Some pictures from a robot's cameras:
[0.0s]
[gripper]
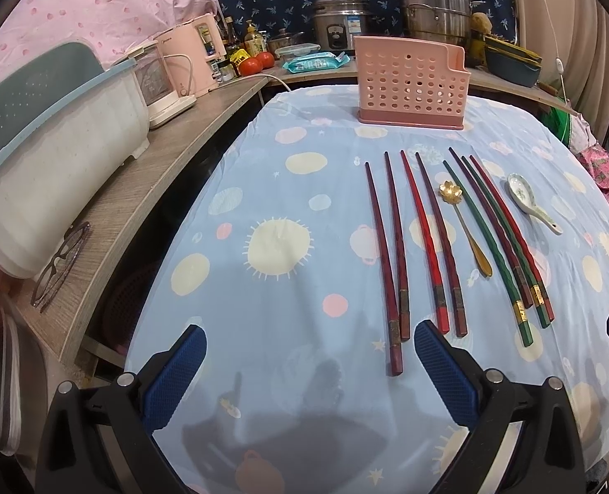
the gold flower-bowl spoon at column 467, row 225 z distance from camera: 214mm
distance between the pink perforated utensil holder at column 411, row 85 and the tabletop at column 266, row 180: 261mm
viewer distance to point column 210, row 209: 290mm
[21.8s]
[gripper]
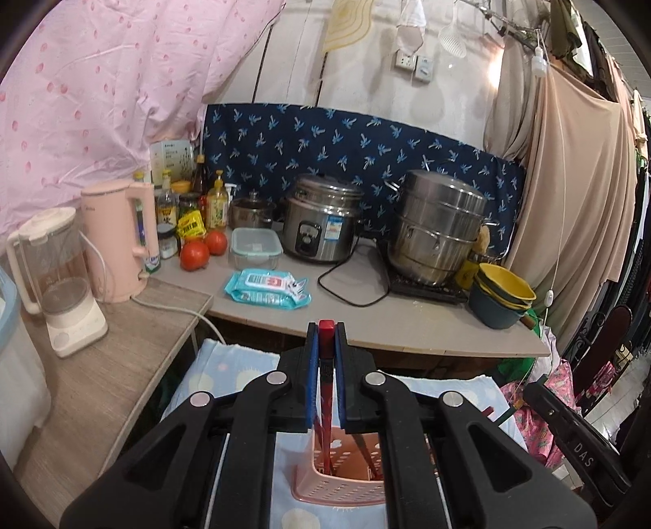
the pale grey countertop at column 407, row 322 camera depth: 618mm
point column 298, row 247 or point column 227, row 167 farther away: point column 227, row 167
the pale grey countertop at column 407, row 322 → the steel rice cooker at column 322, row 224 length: 366mm
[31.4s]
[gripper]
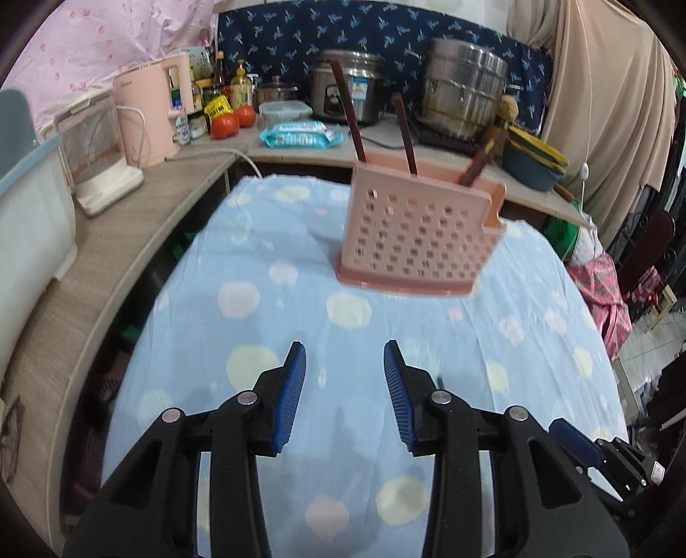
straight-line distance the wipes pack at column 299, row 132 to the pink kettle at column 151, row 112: 354mm
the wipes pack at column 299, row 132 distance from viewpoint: 549mm
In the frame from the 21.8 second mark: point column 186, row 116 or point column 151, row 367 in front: point column 151, row 367
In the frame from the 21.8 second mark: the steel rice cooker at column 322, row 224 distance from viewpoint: 729mm
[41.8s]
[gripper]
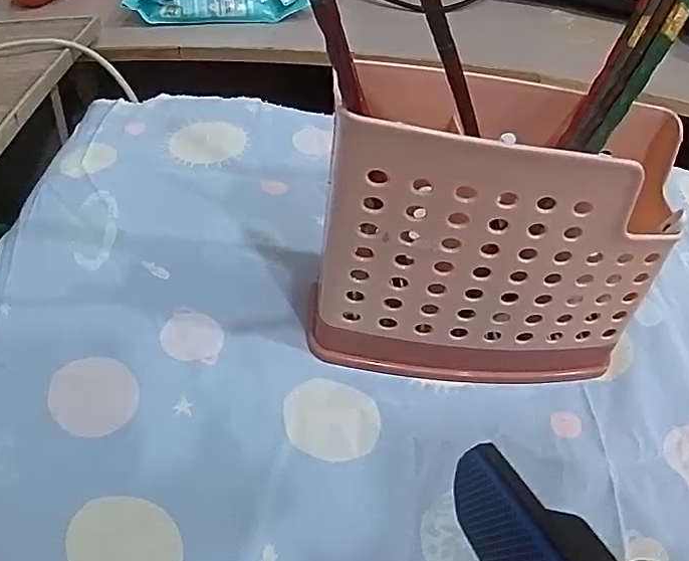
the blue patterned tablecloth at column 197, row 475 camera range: 274mm
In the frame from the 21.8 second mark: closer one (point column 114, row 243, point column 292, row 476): point column 292, row 476
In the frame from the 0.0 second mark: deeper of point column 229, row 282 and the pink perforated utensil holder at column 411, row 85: the pink perforated utensil holder at column 411, row 85
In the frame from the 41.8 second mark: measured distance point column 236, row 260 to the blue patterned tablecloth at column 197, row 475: 144mm
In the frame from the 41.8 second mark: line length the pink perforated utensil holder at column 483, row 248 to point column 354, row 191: 67mm
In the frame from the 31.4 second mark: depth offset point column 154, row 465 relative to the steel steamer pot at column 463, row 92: -499mm
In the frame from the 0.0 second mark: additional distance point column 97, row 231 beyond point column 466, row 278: 61mm
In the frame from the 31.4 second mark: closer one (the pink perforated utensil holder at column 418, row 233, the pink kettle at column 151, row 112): the pink perforated utensil holder
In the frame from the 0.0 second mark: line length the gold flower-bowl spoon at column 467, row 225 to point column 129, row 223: 357mm
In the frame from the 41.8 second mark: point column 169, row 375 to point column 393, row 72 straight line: 189mm
